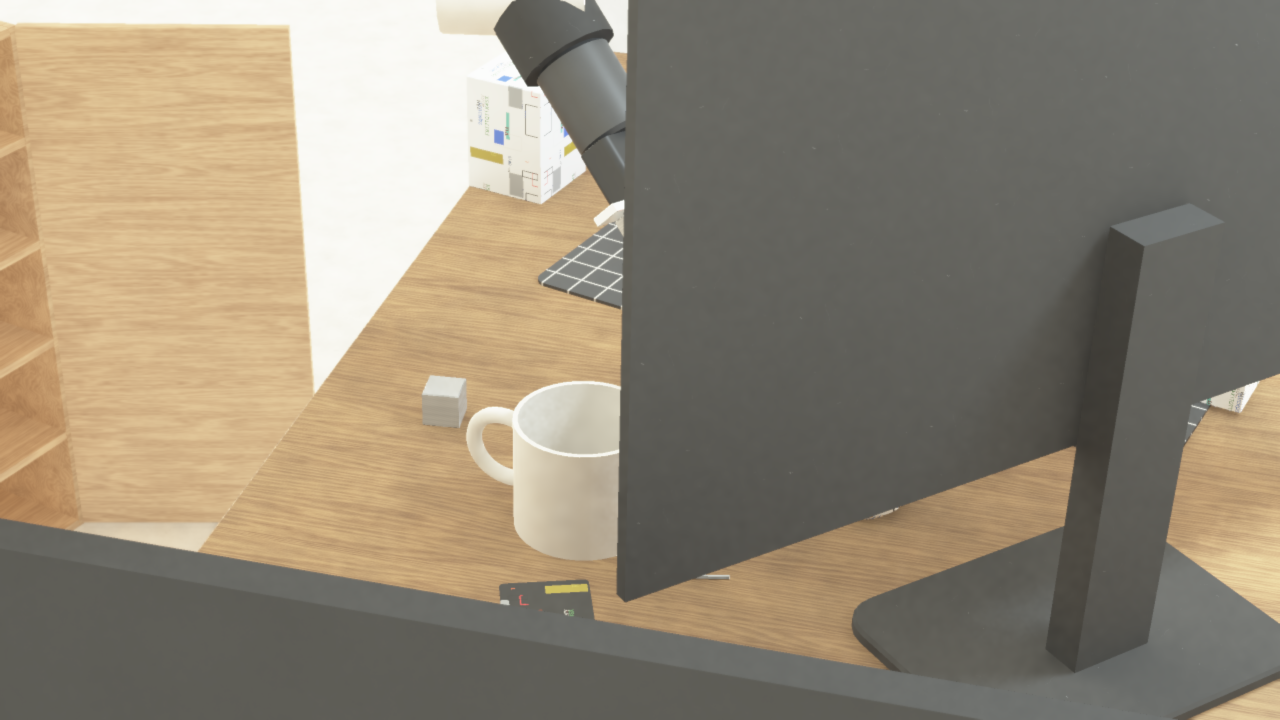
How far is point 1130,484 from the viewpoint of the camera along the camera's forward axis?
111.1 centimetres

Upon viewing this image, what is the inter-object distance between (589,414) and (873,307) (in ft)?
1.181

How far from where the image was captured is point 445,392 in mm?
1381

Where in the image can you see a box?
[516, 136]

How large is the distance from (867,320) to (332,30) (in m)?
3.348

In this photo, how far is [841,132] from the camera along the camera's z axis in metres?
0.923

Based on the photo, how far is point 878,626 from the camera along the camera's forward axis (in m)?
1.197

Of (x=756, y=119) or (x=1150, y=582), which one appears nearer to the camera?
(x=756, y=119)

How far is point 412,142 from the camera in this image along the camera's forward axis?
373.2 cm

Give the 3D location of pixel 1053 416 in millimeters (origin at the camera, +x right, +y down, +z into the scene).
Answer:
(218, 30, 1093)

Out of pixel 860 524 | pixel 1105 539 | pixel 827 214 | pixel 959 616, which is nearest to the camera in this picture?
pixel 827 214

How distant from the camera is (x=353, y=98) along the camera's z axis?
389.6cm

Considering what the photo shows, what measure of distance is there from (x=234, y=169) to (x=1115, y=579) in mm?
1534

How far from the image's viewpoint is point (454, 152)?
3.699m

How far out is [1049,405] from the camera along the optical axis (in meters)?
1.087

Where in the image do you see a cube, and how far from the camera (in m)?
[444,401], 1.380 m

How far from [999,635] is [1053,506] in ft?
0.519

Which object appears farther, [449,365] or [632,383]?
[449,365]

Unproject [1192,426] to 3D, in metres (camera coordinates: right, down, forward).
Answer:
(0.375, 0.045, 1.406)
